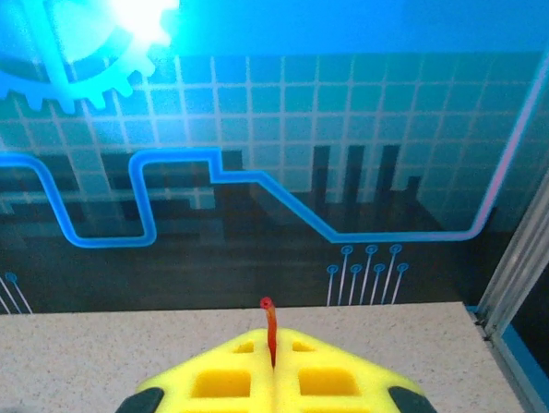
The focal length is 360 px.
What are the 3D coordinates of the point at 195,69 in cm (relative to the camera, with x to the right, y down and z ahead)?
(-8.5, -14.6, 38.7)

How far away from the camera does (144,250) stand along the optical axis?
1.726ft

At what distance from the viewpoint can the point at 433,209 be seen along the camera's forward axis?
1.648ft

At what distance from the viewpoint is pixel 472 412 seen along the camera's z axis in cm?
46.7

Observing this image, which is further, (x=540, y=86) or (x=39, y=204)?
(x=39, y=204)

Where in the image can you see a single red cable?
(271,334)

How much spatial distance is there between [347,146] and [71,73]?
1.051 feet

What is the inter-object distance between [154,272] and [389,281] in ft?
1.220

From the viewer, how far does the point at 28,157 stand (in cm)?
43.7

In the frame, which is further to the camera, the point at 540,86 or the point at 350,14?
the point at 540,86

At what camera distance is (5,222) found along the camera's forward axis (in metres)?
0.489

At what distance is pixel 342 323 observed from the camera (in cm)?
57.9

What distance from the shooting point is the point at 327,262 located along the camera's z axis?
554 mm

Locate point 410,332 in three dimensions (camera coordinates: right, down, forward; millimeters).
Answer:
(214, 198, 566)

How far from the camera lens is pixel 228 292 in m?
0.581

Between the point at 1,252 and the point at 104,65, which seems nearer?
the point at 104,65

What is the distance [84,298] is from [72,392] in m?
0.144

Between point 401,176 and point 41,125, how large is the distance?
17.40 inches
